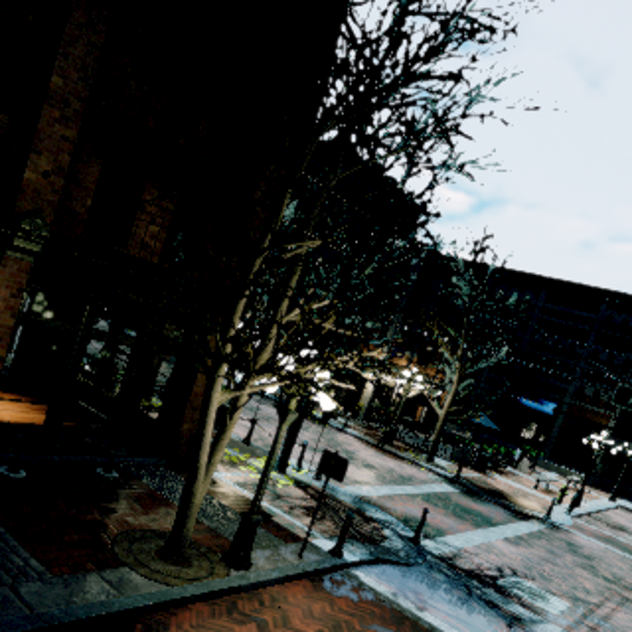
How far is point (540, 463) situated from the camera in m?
42.0

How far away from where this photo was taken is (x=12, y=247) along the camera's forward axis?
9.64m

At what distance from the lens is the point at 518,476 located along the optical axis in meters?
33.3

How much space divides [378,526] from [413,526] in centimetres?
165

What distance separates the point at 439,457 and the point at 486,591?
1738 cm

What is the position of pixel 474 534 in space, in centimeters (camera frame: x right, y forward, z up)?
(447, 1784, -629)

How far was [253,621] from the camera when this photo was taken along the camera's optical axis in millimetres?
8287

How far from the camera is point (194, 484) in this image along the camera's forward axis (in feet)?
29.2

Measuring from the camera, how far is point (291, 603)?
9258mm

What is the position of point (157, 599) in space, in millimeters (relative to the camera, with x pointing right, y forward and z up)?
(-2042, 7624, -3667)

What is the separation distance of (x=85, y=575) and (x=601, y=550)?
19.8 metres

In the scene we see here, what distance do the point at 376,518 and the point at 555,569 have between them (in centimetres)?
539

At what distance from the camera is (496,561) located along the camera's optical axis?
1574cm

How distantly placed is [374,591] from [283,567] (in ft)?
6.20

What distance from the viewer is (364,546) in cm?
1288

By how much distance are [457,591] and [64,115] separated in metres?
11.3

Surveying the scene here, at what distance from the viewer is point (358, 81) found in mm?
7423

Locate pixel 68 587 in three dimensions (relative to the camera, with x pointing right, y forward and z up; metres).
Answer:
(-3.02, 7.16, -3.34)
